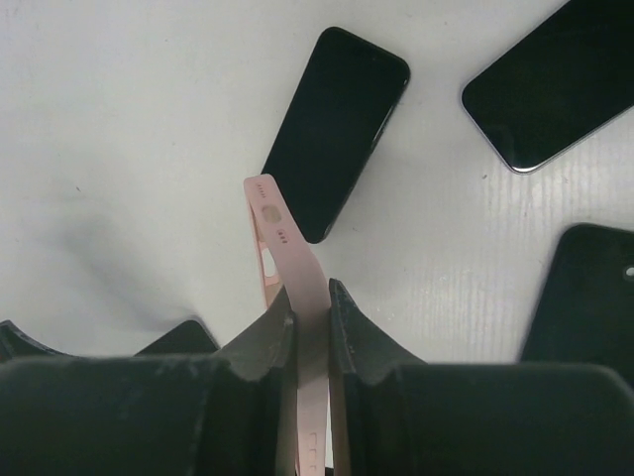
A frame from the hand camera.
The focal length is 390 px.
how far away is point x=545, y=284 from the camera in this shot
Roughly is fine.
25 centimeters

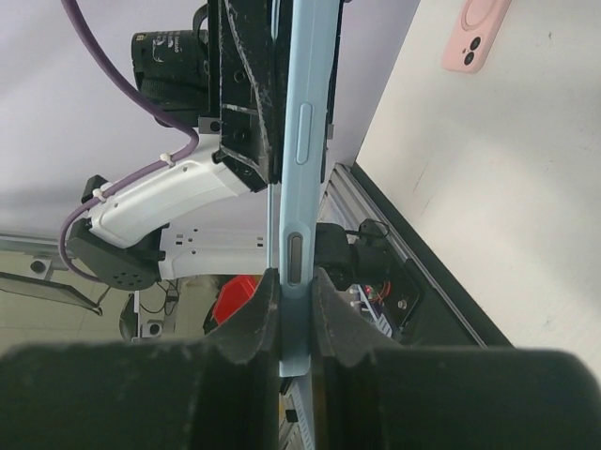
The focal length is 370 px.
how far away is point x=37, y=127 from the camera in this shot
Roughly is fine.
64 centimeters

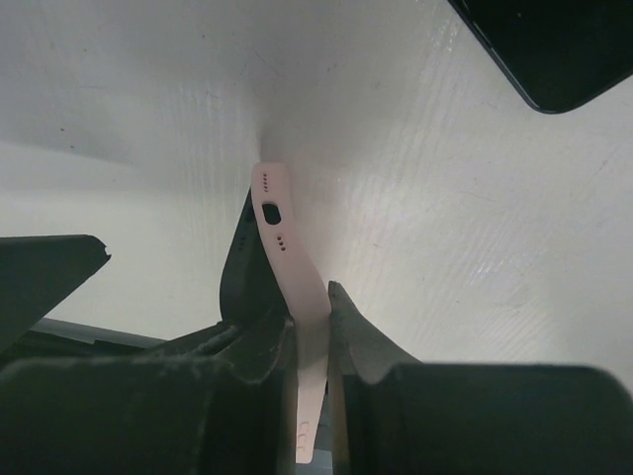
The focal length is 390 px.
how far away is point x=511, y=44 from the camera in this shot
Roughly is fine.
11 centimeters

